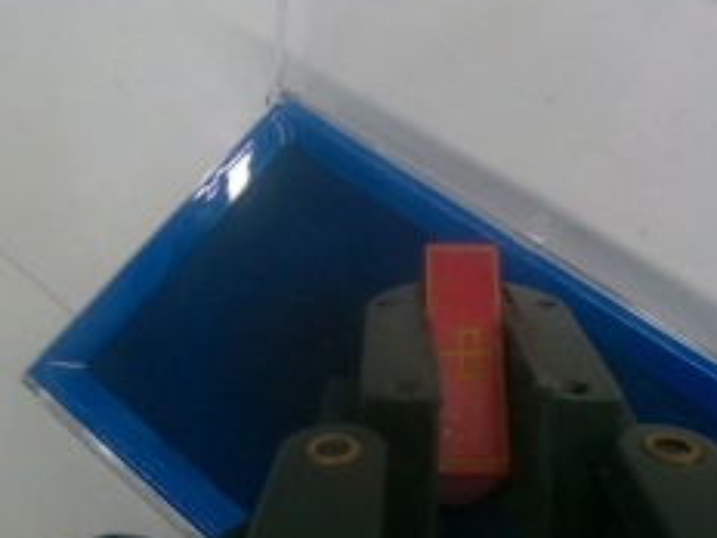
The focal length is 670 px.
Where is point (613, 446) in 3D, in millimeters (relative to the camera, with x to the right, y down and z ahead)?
(29, 20, 73)

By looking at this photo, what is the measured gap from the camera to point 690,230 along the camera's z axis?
0.150 metres

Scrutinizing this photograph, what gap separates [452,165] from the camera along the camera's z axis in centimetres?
16.6

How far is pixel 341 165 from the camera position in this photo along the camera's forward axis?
15.1 cm

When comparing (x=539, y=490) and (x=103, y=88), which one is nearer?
(x=539, y=490)

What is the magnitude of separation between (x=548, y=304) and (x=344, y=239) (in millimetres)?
56

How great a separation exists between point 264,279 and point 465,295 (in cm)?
5.8

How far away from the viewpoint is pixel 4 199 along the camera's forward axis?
0.181 metres

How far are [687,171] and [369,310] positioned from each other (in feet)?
0.325

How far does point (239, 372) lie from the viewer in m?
0.136

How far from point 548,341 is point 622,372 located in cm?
4.9

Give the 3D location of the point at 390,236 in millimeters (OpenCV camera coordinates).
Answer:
(7, -7, 144)

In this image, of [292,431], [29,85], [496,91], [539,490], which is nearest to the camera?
[539,490]

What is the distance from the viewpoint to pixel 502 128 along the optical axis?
168 mm

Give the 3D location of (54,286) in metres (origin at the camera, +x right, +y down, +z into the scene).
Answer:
(-0.074, 0.004, 0.168)

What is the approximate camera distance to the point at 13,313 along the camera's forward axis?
167 millimetres

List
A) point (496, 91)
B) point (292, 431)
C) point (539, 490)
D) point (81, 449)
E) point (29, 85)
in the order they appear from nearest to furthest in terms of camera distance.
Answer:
point (539, 490) < point (292, 431) < point (81, 449) < point (496, 91) < point (29, 85)

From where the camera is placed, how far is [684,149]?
0.159 m

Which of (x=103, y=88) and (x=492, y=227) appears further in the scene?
(x=103, y=88)

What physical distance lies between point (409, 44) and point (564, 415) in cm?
13.4

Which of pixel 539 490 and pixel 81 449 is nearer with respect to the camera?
pixel 539 490

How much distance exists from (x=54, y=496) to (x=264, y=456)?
5.3cm

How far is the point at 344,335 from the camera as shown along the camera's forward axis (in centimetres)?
13.6
